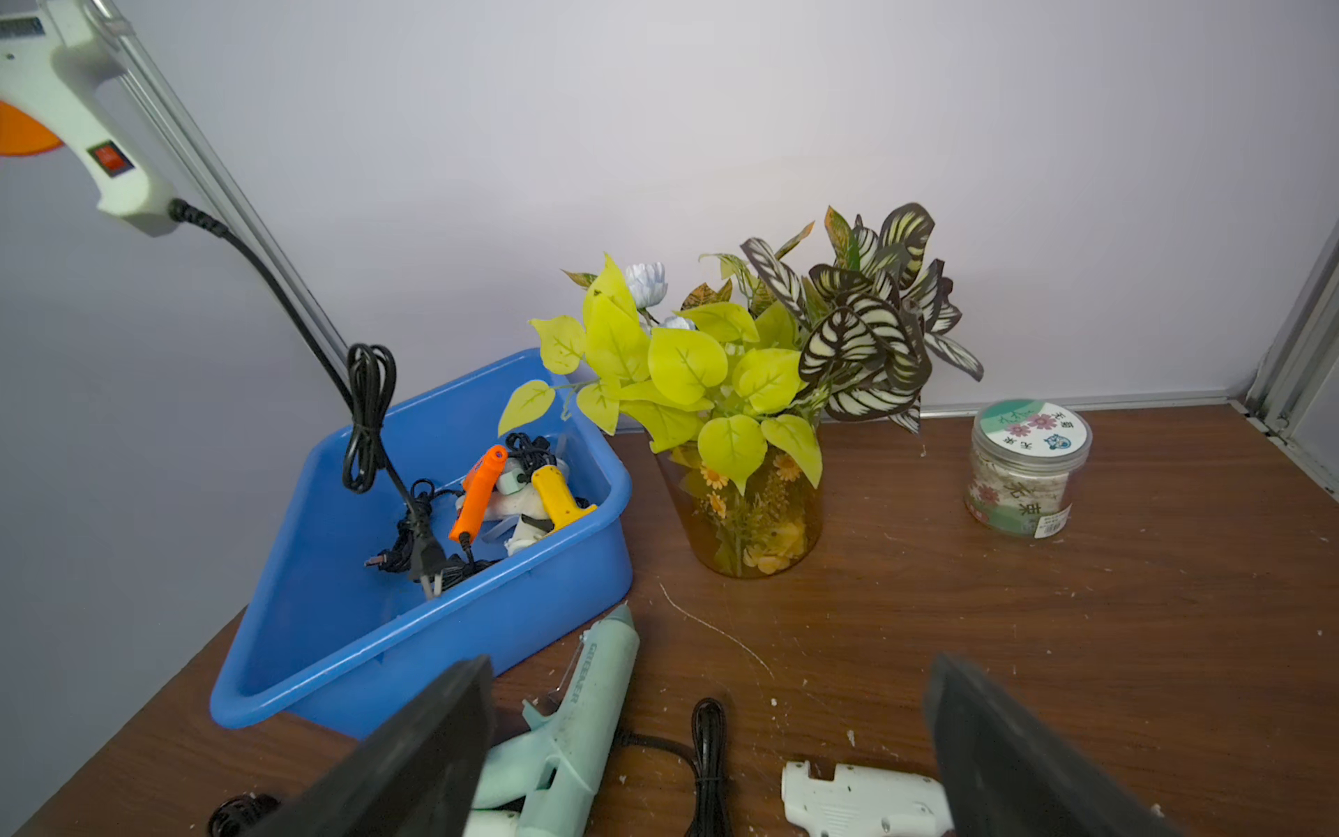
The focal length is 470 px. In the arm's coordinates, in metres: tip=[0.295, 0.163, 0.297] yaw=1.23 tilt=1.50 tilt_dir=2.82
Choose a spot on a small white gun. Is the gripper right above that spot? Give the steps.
Small white gun: at (861, 799)
Spot straight below the gripper: below the image
Error right in the image ≈ 0.034 m
Error up in the image ≈ 0.082 m
Image right, in the arm's axes = (cos(yaw), sin(yaw)) = (cos(1.23), sin(1.23)) = (0.334, 0.942)
Image up, in the arm's axes = (-sin(yaw), cos(yaw)) = (-0.942, 0.334)
Move = error right × image right + error up × image up = 0.034 × (0.334, 0.942) + 0.082 × (-0.942, 0.334) = (-0.066, 0.059) m
New position = tip + move = (0.295, 0.163) + (-0.066, 0.059) = (0.229, 0.222) m
Length of the move = √((-0.066)² + 0.059²) = 0.089 m
Lined up (within 0.02 m)? 0.089 ≥ 0.02, so no
